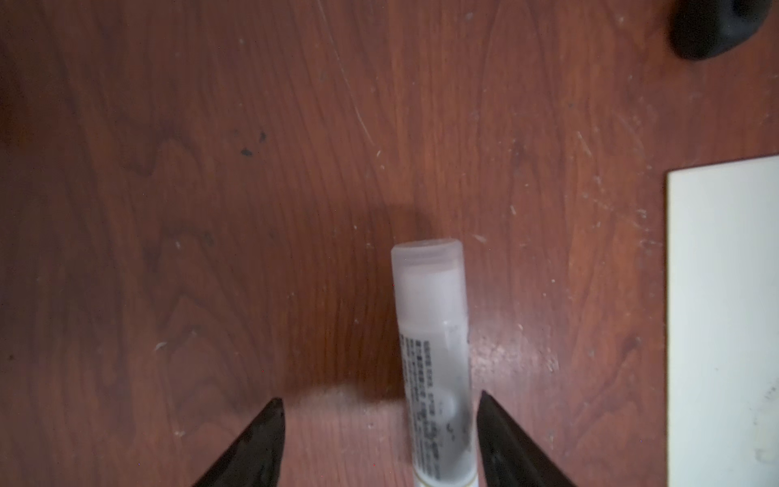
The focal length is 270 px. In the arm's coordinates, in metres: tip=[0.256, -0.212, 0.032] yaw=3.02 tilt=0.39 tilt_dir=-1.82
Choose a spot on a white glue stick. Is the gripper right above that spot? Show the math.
White glue stick: pixel (428, 269)
Spot straight below the gripper: (377, 377)
Offset right in the image ≈ 0.017 m
Offset up in the image ≈ 0.046 m
Image right, in the arm's axes = (cos(yaw), sin(yaw)) = (cos(3.02), sin(3.02)) = (-0.993, 0.121)
Image up, in the arm's axes = (-sin(yaw), cos(yaw)) = (-0.121, -0.993)
Move = offset right × image right + offset up × image up = 0.017 × (-0.993, 0.121) + 0.046 × (-0.121, -0.993) = (-0.022, -0.044) m
New position = tip + move = (0.256, -0.212) + (-0.022, -0.044) = (0.234, -0.256) m
Length of the move = √((-0.022)² + (-0.044)²) = 0.049 m
Lined up (within 0.02 m)? 0.049 ≥ 0.02, so no
